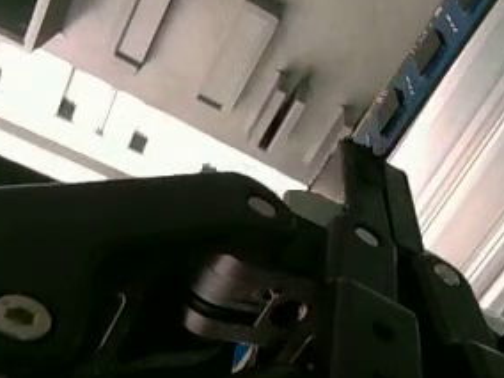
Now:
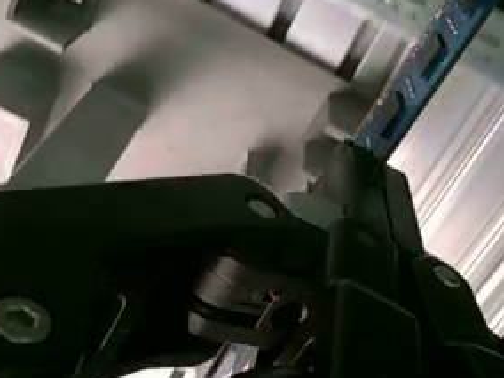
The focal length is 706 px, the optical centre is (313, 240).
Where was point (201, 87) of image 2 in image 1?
out of view
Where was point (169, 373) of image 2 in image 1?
hidden
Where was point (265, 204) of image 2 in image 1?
on the gripper
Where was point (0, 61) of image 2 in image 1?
out of view
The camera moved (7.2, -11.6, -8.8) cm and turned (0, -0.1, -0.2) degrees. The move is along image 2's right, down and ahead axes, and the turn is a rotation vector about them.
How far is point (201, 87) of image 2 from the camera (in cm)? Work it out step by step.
Same point in image 1: out of view, so can't triangulate
Depth by eye ~ 35.8 cm
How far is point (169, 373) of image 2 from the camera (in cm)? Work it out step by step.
Same point in image 1: hidden, so can't triangulate
Depth by eye ~ 47.5 cm
